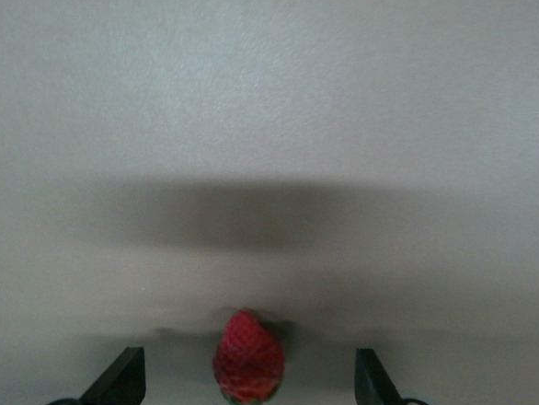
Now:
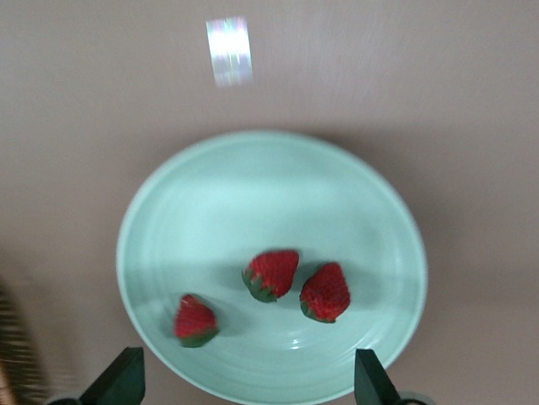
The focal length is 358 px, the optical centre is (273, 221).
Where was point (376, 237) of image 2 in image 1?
out of view
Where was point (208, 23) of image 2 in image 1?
out of view
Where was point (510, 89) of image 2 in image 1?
out of view
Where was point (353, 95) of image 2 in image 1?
out of view
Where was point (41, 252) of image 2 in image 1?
out of view
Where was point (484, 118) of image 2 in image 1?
out of view
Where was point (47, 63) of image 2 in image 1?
out of view
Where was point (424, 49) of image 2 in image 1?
out of view
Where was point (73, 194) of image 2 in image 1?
out of view
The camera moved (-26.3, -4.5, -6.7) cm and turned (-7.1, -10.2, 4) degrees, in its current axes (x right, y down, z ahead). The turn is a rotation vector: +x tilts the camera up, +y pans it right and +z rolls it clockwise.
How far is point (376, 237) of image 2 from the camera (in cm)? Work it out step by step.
In image 1: out of view, so can't triangulate
Estimated depth ≈ 22.8 cm
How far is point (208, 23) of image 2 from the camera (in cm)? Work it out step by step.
In image 1: out of view, so can't triangulate
Estimated depth ≈ 20.3 cm
